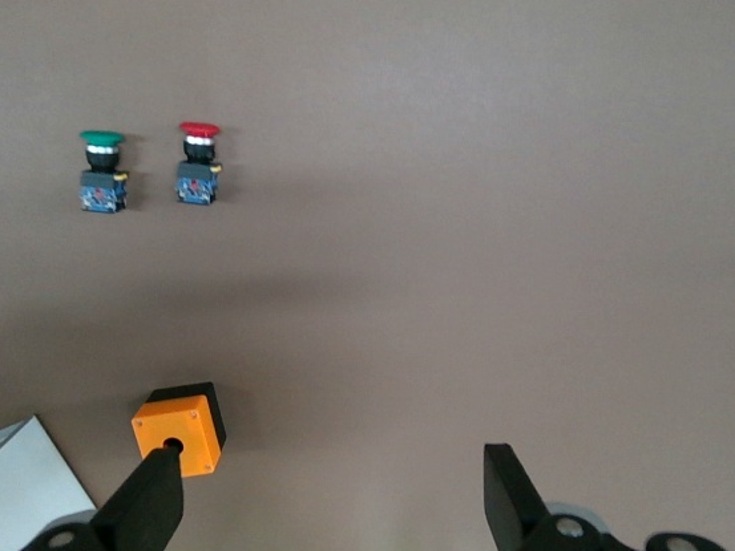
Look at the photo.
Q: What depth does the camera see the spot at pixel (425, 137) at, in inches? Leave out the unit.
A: 20.8
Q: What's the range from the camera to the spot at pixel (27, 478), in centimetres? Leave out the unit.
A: 54.4
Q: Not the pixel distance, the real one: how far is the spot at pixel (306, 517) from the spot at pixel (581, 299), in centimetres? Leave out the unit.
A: 43.0
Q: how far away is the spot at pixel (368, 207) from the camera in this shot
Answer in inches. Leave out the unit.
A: 21.5
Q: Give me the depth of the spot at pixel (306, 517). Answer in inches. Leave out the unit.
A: 25.7
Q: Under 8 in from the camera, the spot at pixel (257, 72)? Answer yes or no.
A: no
